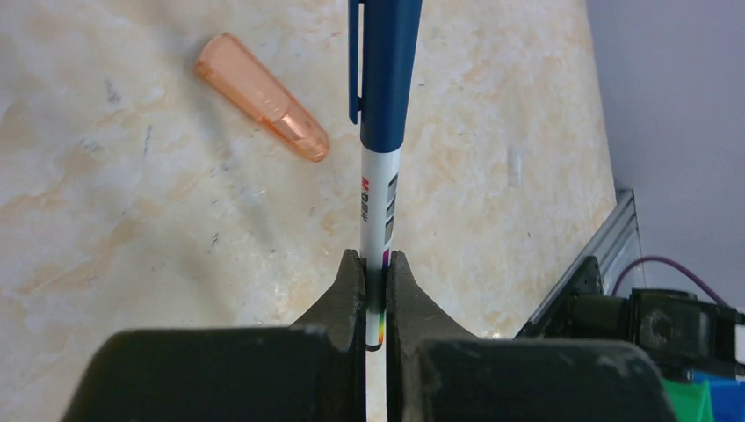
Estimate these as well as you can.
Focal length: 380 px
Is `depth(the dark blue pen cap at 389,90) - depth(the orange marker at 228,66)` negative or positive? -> Negative.
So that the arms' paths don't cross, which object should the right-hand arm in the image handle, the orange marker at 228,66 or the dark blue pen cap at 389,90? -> The dark blue pen cap.
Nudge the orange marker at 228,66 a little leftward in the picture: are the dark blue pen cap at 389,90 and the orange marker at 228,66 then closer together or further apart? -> Further apart.
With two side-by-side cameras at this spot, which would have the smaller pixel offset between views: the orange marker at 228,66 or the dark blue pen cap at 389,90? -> The orange marker.
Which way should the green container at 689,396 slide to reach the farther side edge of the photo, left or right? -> Left.
